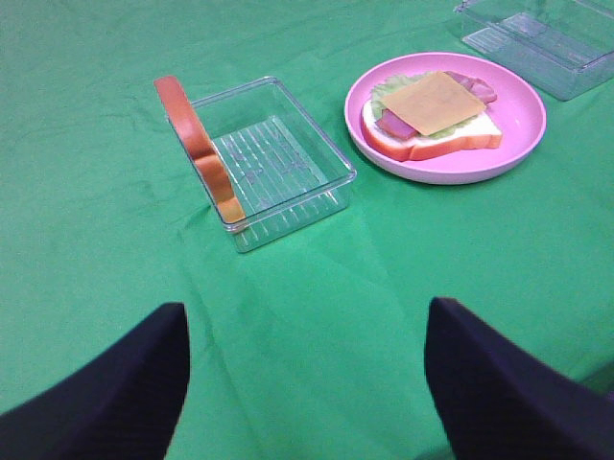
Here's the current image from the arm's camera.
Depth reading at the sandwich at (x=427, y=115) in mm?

502 millimeters

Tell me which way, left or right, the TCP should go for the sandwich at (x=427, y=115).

right

